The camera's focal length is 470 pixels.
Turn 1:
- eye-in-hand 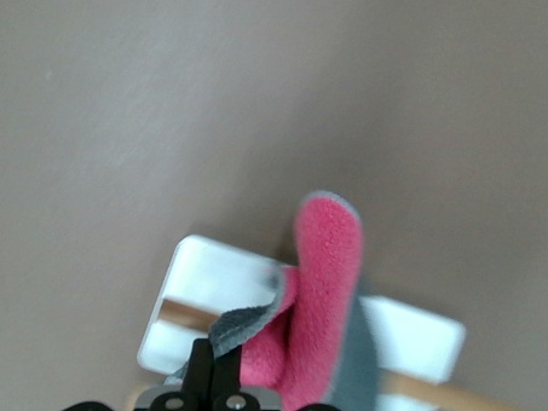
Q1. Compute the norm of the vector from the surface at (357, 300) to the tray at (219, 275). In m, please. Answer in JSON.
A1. {"answer_m": 0.102}

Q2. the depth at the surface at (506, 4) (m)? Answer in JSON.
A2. {"answer_m": 0.370}

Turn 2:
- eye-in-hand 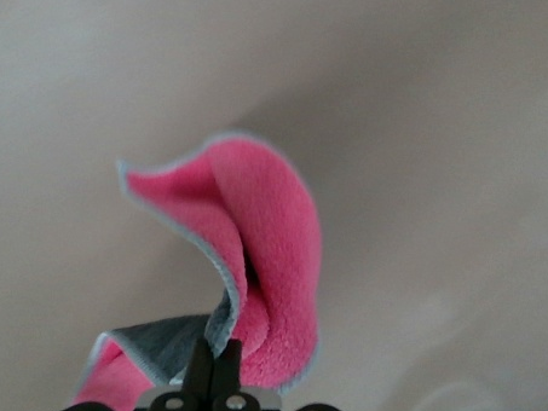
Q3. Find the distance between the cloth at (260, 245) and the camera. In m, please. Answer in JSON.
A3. {"answer_m": 0.196}

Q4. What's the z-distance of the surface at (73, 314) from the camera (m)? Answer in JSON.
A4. {"answer_m": 0.525}

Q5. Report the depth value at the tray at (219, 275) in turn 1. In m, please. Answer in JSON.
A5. {"answer_m": 0.344}

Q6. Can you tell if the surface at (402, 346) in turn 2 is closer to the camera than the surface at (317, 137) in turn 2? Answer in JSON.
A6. {"answer": false}

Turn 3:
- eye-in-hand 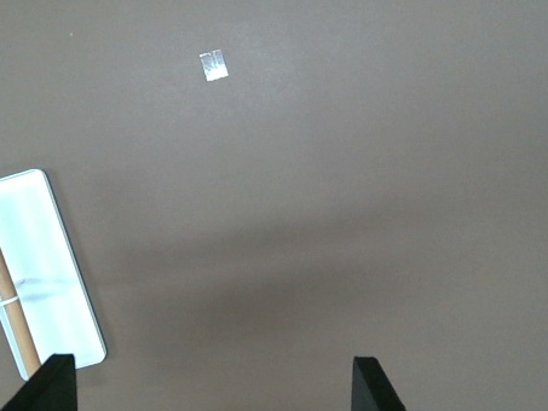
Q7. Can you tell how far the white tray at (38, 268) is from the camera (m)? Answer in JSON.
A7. {"answer_m": 0.521}

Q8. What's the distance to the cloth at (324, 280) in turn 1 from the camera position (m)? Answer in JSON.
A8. {"answer_m": 0.214}

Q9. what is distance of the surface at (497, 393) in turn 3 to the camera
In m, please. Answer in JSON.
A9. {"answer_m": 0.578}

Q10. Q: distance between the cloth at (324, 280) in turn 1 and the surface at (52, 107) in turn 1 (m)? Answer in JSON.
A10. {"answer_m": 0.235}

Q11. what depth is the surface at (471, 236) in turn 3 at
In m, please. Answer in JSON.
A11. {"answer_m": 0.549}

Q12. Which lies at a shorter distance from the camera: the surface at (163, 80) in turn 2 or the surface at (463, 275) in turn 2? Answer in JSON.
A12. {"answer": "surface at (163, 80) in turn 2"}

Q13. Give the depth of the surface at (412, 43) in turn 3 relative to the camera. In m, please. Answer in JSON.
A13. {"answer_m": 0.515}

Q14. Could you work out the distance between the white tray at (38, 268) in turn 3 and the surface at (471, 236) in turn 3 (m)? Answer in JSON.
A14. {"answer_m": 0.496}

